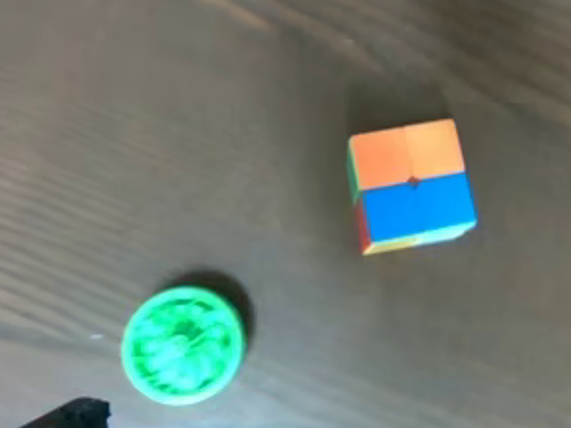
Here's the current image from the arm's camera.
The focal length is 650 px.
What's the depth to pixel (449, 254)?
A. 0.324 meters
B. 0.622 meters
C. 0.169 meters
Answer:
A
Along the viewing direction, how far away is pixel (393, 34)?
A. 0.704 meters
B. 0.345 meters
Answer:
B
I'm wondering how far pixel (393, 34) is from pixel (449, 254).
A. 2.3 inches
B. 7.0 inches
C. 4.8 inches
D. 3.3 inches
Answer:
C
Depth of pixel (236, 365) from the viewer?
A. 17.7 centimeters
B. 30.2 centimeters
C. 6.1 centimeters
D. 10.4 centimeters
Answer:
B
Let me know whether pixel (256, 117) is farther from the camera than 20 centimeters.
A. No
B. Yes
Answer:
B
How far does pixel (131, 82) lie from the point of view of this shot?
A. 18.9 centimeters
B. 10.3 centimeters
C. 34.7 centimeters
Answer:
C
